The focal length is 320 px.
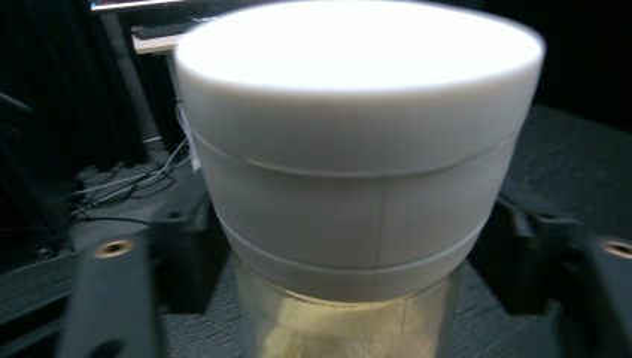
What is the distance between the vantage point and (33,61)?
6.013 ft

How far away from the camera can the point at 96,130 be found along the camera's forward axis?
2.095 m

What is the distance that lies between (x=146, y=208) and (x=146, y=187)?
0.755ft

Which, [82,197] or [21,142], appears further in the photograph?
[82,197]

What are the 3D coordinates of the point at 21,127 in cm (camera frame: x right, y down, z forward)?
(-142.5, -25.1, 155.3)

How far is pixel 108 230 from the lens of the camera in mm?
1594

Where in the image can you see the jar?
(358,149)

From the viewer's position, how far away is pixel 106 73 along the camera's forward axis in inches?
79.46

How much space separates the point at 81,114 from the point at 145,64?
497 millimetres

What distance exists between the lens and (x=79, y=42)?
1870mm

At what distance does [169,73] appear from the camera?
2096 millimetres

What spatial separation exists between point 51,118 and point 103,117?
279 mm

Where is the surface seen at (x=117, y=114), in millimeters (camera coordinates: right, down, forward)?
(-1306, -428, 2108)

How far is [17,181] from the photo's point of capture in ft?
4.552

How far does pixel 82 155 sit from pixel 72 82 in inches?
18.54

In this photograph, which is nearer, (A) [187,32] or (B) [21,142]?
(B) [21,142]

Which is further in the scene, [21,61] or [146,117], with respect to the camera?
[146,117]

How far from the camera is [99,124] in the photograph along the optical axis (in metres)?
2.090
